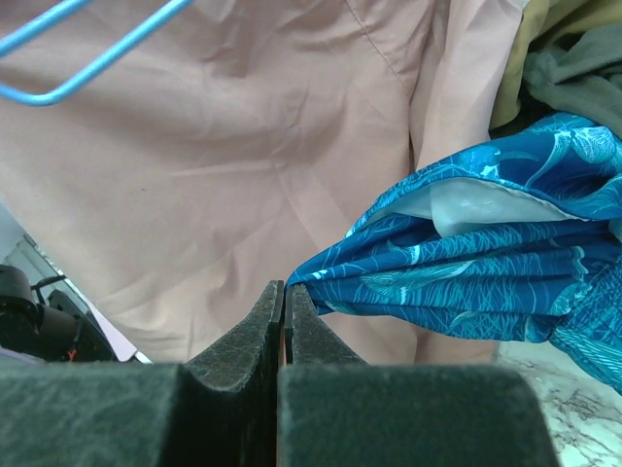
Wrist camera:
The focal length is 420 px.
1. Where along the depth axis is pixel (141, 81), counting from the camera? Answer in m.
0.245m
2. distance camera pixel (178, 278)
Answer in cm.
24.9cm
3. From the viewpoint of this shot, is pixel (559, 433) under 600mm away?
yes
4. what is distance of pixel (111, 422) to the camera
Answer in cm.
3.1cm
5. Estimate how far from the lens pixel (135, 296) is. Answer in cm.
23.3cm
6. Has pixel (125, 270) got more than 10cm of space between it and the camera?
yes
